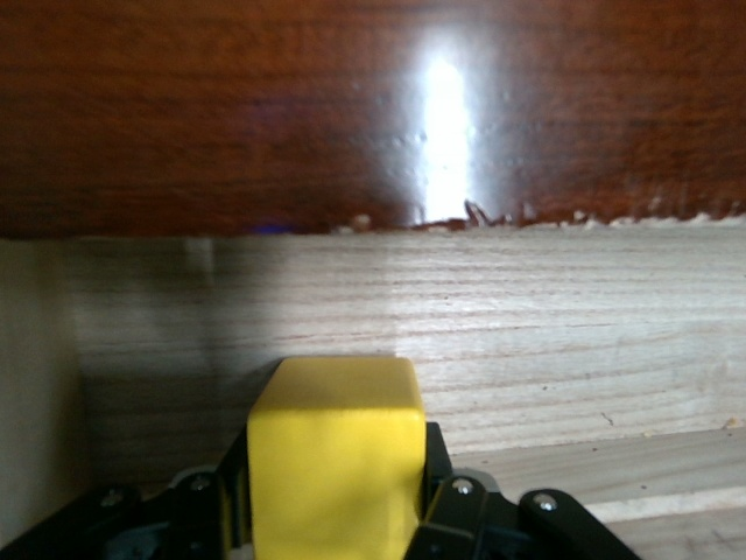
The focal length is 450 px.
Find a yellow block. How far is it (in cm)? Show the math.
Pixel: (335, 422)
Edge pixels: (250, 458), (423, 458)
Apparent size = 423 - 250 = 173 px
Physical size: about 5.1 cm
Depth = focal length * physical size / apparent size = 450 * 5.1 / 173 = 13.3 cm
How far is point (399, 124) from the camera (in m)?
0.08
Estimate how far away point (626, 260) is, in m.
0.19
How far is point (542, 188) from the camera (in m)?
0.09
